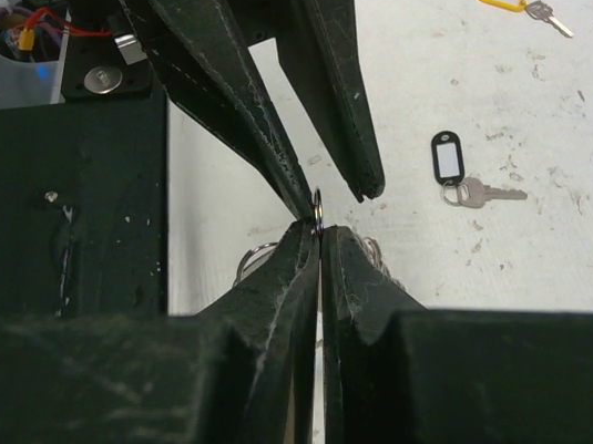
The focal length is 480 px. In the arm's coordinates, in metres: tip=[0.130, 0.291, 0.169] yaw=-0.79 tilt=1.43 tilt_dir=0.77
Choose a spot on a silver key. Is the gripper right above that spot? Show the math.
Silver key: at (539, 9)
Going straight down, the gripper lands at: (313, 355)
Error right in the image: about 0.216 m
Error up in the image: about 0.323 m
Image right, in the arm's axes = (cos(yaw), sin(yaw)) = (cos(-0.79), sin(-0.79)) = (0.704, -0.710)
Image up, in the arm's axes = (-sin(yaw), cos(yaw)) = (0.710, 0.704)
Move = error right * image right + error up * image up = 0.216 * (0.704, -0.710) + 0.323 * (0.710, 0.704) = (0.381, 0.074) m
Target = tip + move = (0.130, 0.291) + (0.381, 0.074) = (0.511, 0.365) m
Length of the move = sqrt(0.381^2 + 0.074^2) = 0.388 m
Lined up (within 0.02 m)? 0.388 >= 0.02, so no
